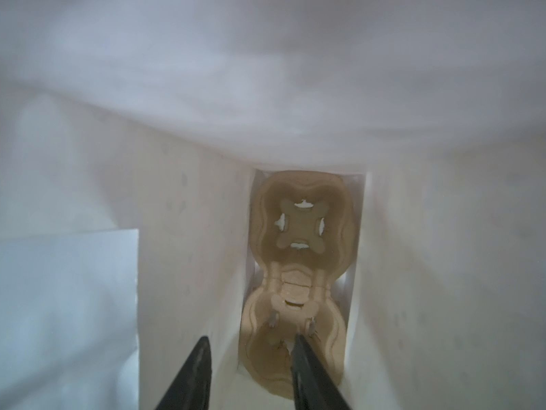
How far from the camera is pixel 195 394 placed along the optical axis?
64 millimetres

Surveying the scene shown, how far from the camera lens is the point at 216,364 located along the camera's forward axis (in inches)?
8.40

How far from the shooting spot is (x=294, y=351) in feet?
0.29

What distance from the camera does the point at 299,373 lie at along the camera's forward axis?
77mm

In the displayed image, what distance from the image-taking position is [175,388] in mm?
61

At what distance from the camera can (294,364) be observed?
0.09m

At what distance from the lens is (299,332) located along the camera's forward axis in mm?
264
